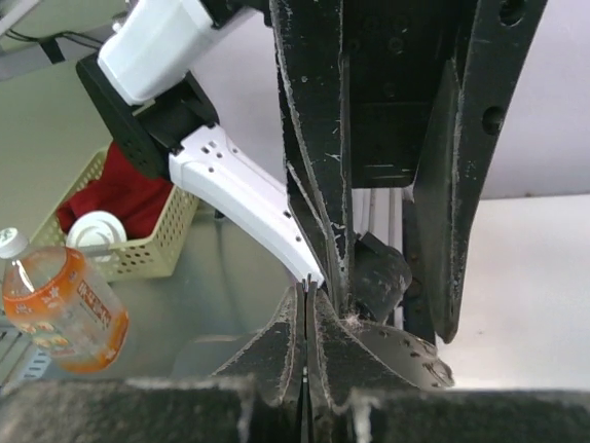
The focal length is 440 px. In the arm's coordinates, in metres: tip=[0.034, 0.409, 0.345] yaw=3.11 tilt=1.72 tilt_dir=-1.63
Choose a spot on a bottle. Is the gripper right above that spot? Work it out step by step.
Bottle: pixel (62, 303)
Where the gripper would land: below the picture
Error right in the picture ~ -0.311 m
Error up in the picture ~ 0.212 m
Picture right, in the arm's axes = (cos(yaw), sin(yaw)) = (cos(3.11), sin(3.11)) = (-1.000, 0.032)
Picture up, in the arm's axes = (-sin(yaw), cos(yaw)) = (-0.032, -1.000)
Move = error right * picture right + error up * picture up = -0.311 * (-1.000, 0.032) + 0.212 * (-0.032, -1.000) = (0.304, -0.222) m
New position = tip + move = (0.034, 0.409) + (0.304, -0.222) = (0.338, 0.187) m
Distance to move = sqrt(0.304**2 + (-0.222)**2) = 0.376 m
Lined up (within 0.02 m)? 0.376 >= 0.02, so no
